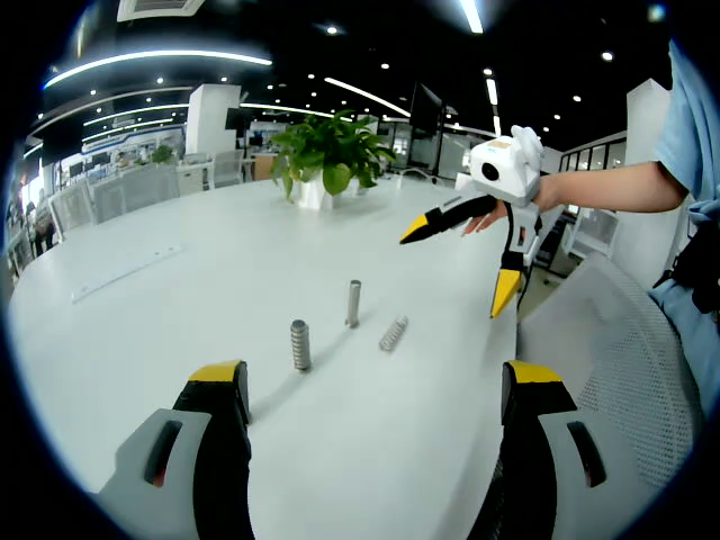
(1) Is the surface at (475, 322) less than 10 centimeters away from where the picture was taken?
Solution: nope
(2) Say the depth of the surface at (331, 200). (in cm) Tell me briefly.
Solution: The surface at (331, 200) has a depth from the camera of 68.5 centimeters.
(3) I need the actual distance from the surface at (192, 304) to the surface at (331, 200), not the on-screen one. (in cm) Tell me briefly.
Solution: A string stretched from the surface at (192, 304) to the surface at (331, 200) would measure 51.1 centimeters.
